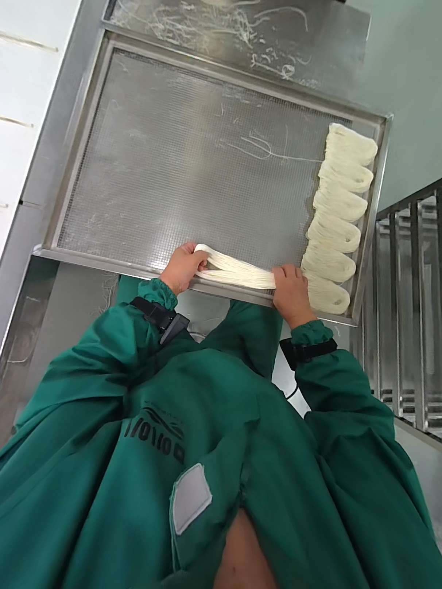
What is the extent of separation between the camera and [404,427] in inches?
31.68

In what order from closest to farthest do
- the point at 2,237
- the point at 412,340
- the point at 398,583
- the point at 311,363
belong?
the point at 398,583, the point at 311,363, the point at 2,237, the point at 412,340

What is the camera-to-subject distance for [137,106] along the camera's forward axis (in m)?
0.540

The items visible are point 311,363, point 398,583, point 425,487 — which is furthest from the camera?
point 425,487

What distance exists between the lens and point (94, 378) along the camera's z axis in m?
0.272

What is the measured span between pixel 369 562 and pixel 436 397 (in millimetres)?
835

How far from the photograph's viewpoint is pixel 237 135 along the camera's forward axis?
1.839ft

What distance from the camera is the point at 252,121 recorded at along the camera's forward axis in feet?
1.853

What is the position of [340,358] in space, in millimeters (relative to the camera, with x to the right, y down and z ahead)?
(221, 119, 390)

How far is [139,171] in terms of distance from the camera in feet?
1.770

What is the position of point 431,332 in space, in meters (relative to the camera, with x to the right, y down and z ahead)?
(0.718, 0.131, 0.716)

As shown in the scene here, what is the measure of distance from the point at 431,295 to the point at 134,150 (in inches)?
40.18

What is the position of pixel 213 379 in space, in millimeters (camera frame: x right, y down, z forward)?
(-12, 133, 330)

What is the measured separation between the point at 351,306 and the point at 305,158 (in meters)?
0.419

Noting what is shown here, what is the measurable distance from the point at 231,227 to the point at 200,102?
33.7 cm

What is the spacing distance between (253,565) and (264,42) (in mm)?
1002

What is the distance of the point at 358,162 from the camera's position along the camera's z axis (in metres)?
0.578

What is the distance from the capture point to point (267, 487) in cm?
21.1

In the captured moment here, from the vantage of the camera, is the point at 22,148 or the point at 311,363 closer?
the point at 311,363

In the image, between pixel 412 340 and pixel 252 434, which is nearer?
pixel 252 434

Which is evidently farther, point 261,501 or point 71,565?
point 261,501

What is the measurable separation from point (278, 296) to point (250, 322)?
0.123 meters

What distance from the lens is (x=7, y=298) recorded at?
0.469 metres
